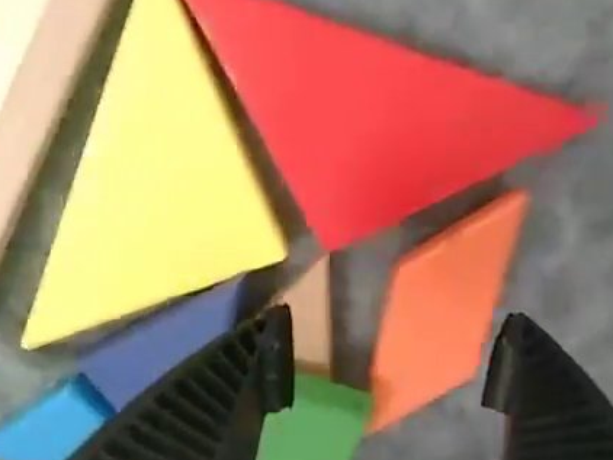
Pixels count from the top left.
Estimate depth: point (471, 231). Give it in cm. Estimated at 15.4 cm.
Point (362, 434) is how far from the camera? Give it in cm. Somewhere near 16.5 cm.
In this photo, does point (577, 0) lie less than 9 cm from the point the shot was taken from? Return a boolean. false
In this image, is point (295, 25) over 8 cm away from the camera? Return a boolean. true
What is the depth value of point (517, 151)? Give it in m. Point (517, 151) sits about 0.147 m away.
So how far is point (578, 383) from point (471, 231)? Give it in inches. Close to 2.2 in.
